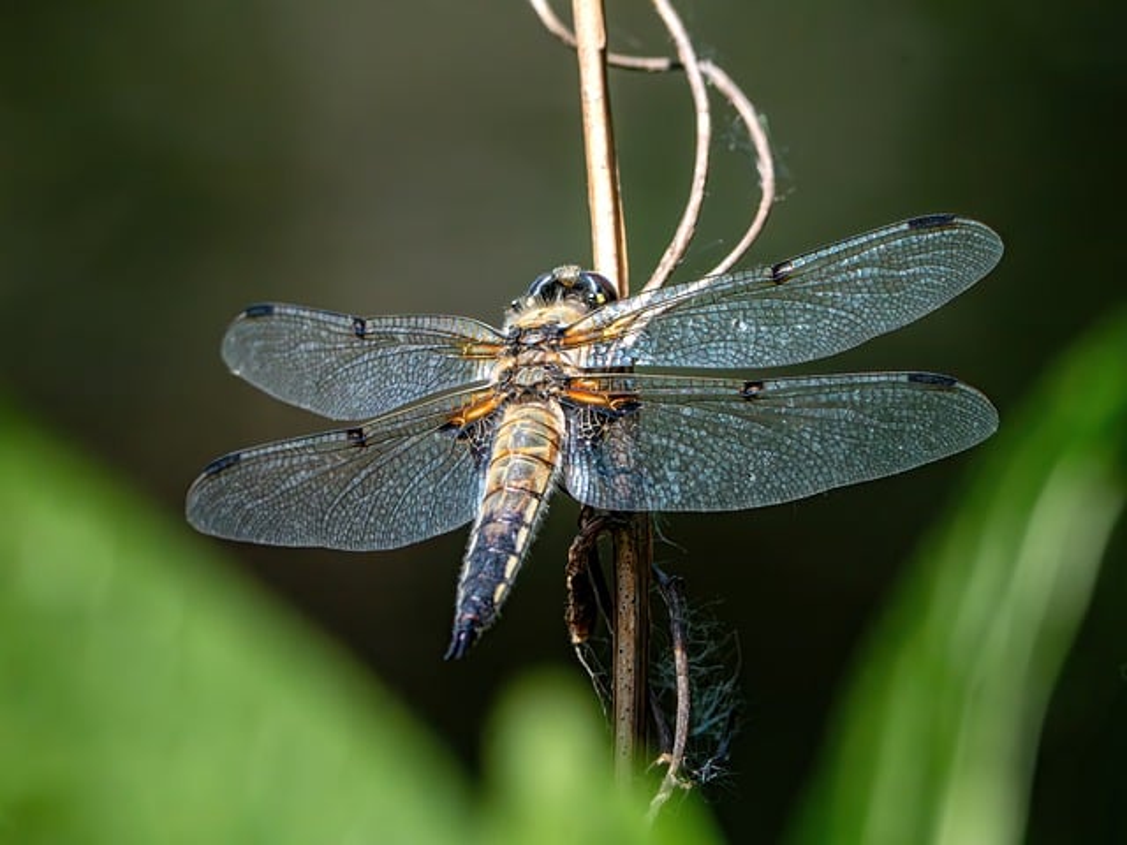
Q: Does the dragonfly fall at a range of less than 42 cm from the camera?
A: yes
Q: Camera distance of the surface at [235, 349]?
A: roughly 19 cm
Q: What depth would a depth sensor at the camera report for the surface at [490, 525]?
A: roughly 17 cm
Q: Camera-to-surface at [626, 451] range?
A: roughly 17 cm
Q: What depth does the camera see the surface at [654, 449] at?
A: roughly 17 cm
